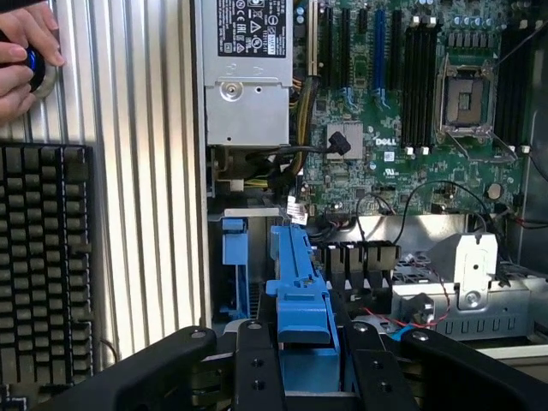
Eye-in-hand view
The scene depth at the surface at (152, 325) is 45.0 cm.
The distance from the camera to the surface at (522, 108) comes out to 42.6 cm.
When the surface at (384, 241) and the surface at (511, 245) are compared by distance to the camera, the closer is the surface at (384, 241).
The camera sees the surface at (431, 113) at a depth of 41.8 cm.
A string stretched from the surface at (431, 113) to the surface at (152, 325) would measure 45.4 cm.
